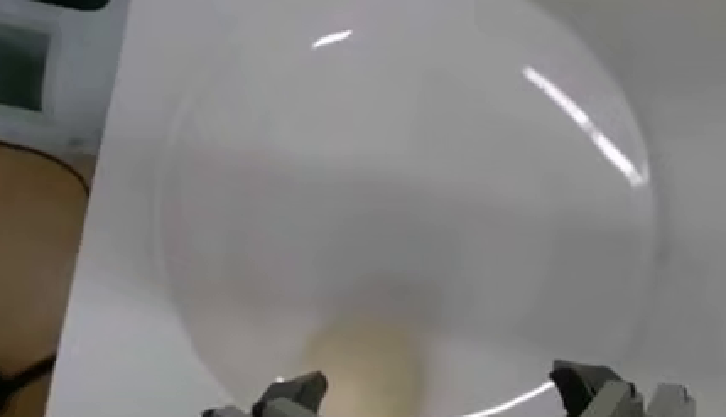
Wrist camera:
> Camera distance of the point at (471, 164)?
36.8 centimetres.
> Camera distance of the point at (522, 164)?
36.6 centimetres.
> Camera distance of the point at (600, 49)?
38.6 centimetres.
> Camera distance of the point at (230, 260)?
36.2 centimetres.
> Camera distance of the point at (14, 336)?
106.3 centimetres.
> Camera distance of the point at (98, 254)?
36.9 centimetres.
